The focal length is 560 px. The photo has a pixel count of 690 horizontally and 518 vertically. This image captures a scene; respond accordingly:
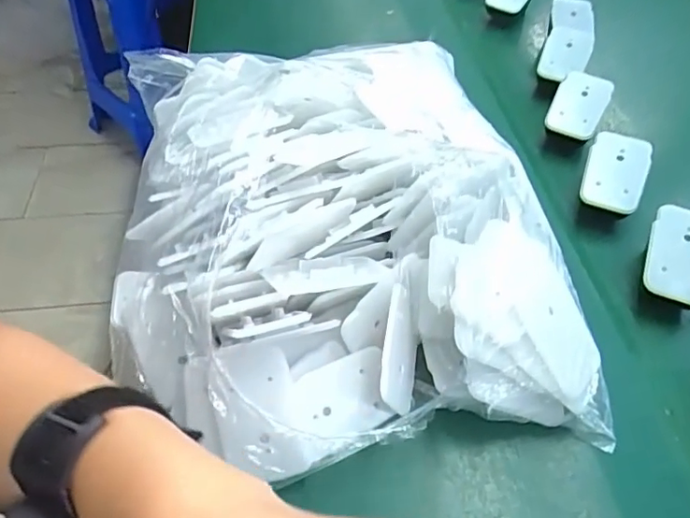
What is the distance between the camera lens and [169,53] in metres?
0.437

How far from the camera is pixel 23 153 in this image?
4.936 feet

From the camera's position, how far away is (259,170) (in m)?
0.331

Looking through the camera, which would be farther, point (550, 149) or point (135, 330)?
point (550, 149)

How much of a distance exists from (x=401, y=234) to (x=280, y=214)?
75 millimetres

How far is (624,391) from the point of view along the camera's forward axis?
0.337 meters

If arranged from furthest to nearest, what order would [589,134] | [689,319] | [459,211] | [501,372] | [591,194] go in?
[589,134] → [591,194] → [689,319] → [459,211] → [501,372]

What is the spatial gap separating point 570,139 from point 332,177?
0.250m

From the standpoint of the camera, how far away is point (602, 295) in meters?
0.386

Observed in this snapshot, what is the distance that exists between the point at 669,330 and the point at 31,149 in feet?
5.182

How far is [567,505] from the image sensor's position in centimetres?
29.0

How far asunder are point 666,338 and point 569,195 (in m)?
0.129

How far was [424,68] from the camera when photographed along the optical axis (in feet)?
1.303

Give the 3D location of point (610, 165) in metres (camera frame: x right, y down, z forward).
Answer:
(0.198, -0.070, 0.418)

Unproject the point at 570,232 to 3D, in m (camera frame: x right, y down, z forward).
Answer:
(0.173, -0.020, 0.429)

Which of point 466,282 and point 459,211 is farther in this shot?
point 459,211

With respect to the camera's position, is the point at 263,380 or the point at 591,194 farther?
the point at 591,194

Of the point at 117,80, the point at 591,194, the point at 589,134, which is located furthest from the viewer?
the point at 117,80

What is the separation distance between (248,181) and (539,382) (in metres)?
0.194

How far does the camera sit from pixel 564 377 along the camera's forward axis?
297mm

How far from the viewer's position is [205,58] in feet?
1.331

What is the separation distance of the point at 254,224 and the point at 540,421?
0.191 meters

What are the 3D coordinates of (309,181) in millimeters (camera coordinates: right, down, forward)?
(-21, -45, 328)
